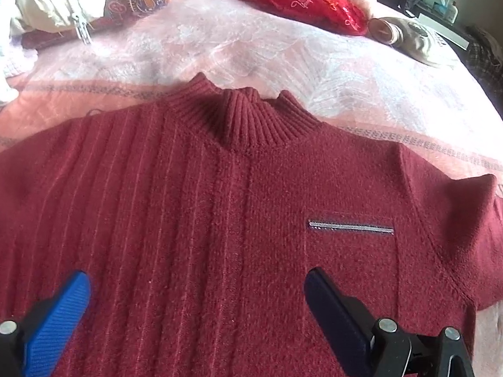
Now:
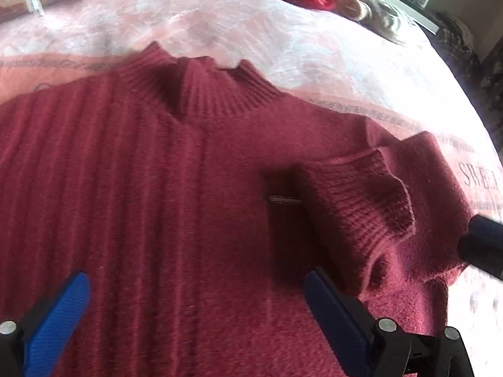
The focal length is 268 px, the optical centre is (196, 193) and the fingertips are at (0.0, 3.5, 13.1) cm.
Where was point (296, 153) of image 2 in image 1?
[334, 181]
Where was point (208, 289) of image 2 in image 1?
[248, 305]
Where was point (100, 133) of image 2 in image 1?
[151, 159]
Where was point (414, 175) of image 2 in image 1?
[445, 199]
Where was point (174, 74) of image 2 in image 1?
[220, 105]
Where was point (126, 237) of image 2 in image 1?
[174, 255]
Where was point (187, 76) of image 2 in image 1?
[232, 107]
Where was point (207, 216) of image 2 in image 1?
[250, 239]
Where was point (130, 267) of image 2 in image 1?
[178, 283]
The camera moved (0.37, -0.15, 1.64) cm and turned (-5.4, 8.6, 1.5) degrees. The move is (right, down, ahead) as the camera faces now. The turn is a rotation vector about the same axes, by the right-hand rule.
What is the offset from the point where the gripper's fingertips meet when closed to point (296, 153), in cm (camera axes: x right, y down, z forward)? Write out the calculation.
Match in image 1: (334, 181)
Lens distortion: too large to triangulate
Depth ≈ 21.1 cm
Right of the camera ≈ 8.3 cm
Down from the camera ≈ -3.3 cm
From the fingertips = (right, down, depth) − fingertips = (8.3, -3.3, 21.1) − (0.0, 3.5, 13.1) = (8.3, -6.8, 8.0) cm
Between the fingers? no
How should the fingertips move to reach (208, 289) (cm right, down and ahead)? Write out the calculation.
Match in image 1: (248, 305)
Lens distortion: too large to triangulate
Depth ≈ 16.2 cm
Right of the camera ≈ 0.7 cm
Down from the camera ≈ 6.1 cm
From the fingertips = (right, down, depth) − fingertips = (0.7, 6.1, 16.2) − (0.0, 3.5, 13.1) = (0.7, 2.6, 3.1) cm
Between the fingers? no
